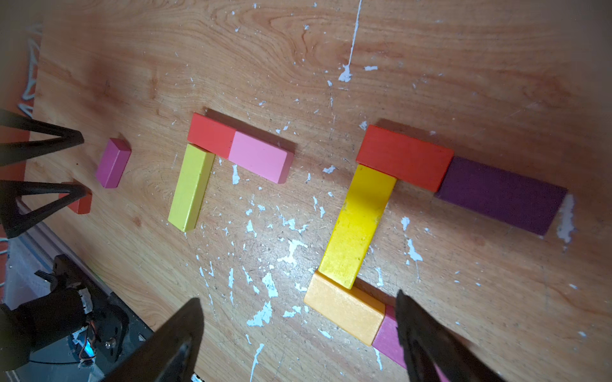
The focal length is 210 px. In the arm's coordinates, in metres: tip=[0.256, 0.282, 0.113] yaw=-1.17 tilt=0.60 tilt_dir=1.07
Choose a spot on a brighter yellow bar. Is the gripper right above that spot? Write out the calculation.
Brighter yellow bar: pixel (370, 188)
Where the gripper would land: (342, 254)
Gap right in the picture ~ 0.021 m
Gap up in the picture ~ 0.049 m
Picture right, in the arm's axes = (cos(yaw), sin(yaw)) = (cos(-1.17), sin(-1.17)) = (0.390, -0.921)
Picture up, in the arm's axes = (-sin(yaw), cos(yaw)) = (0.921, 0.390)
Move = gap right * picture right + gap up * picture up = 0.021 * (0.390, -0.921) + 0.049 * (0.921, 0.390) = (0.053, 0.000) m
Goal = tip + move = (0.256, 0.282) + (0.053, 0.000) = (0.309, 0.282) m
Distance to move = sqrt(0.053**2 + 0.000**2) = 0.053 m
Lined up (within 0.02 m)? 0.053 >= 0.02, so no
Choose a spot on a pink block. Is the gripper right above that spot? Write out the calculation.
Pink block: pixel (253, 154)
Where the gripper would land: (342, 254)
Gap right in the picture ~ -0.084 m
Gap up in the picture ~ 0.078 m
Picture right, in the arm's axes = (cos(yaw), sin(yaw)) = (cos(-1.17), sin(-1.17)) = (0.390, -0.921)
Picture up, in the arm's axes = (-sin(yaw), cos(yaw)) = (0.921, 0.390)
Move = gap right * picture right + gap up * picture up = -0.084 * (0.390, -0.921) + 0.078 * (0.921, 0.390) = (0.039, 0.108) m
Goal = tip + move = (0.256, 0.282) + (0.039, 0.108) = (0.295, 0.390) m
Distance to move = sqrt(0.039**2 + 0.108**2) = 0.115 m
Lined up (within 0.02 m)? 0.115 >= 0.02, so no
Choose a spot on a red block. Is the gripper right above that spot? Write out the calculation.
Red block: pixel (411, 159)
Where the gripper would land: (342, 254)
Gap right in the picture ~ 0.049 m
Gap up in the picture ~ 0.068 m
Picture right, in the arm's axes = (cos(yaw), sin(yaw)) = (cos(-1.17), sin(-1.17)) = (0.390, -0.921)
Picture up, in the arm's axes = (-sin(yaw), cos(yaw)) = (0.921, 0.390)
Move = gap right * picture right + gap up * picture up = 0.049 * (0.390, -0.921) + 0.068 * (0.921, 0.390) = (0.082, -0.019) m
Goal = tip + move = (0.256, 0.282) + (0.082, -0.019) = (0.338, 0.263) m
Distance to move = sqrt(0.082**2 + (-0.019)**2) = 0.084 m
Lined up (within 0.02 m)? 0.084 >= 0.02, so no
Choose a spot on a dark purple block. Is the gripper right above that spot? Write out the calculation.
Dark purple block: pixel (521, 201)
Where the gripper would land: (342, 254)
Gap right in the picture ~ 0.108 m
Gap up in the picture ~ 0.043 m
Picture right, in the arm's axes = (cos(yaw), sin(yaw)) = (cos(-1.17), sin(-1.17)) = (0.390, -0.921)
Picture up, in the arm's axes = (-sin(yaw), cos(yaw)) = (0.921, 0.390)
Move = gap right * picture right + gap up * picture up = 0.108 * (0.390, -0.921) + 0.043 * (0.921, 0.390) = (0.082, -0.083) m
Goal = tip + move = (0.256, 0.282) + (0.082, -0.083) = (0.338, 0.199) m
Distance to move = sqrt(0.082**2 + (-0.083)**2) = 0.117 m
Lined up (within 0.02 m)? 0.117 >= 0.02, so no
